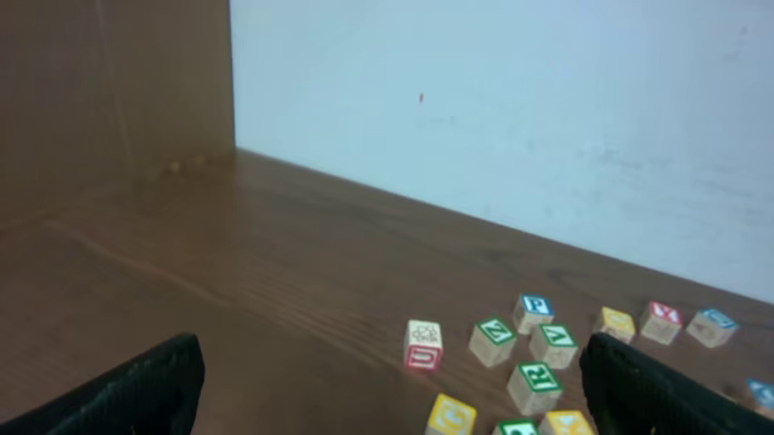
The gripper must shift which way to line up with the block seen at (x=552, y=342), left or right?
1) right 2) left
1
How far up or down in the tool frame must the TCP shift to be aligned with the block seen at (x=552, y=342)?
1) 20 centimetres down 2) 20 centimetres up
1
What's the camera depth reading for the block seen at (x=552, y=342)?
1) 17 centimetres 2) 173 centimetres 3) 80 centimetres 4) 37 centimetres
4
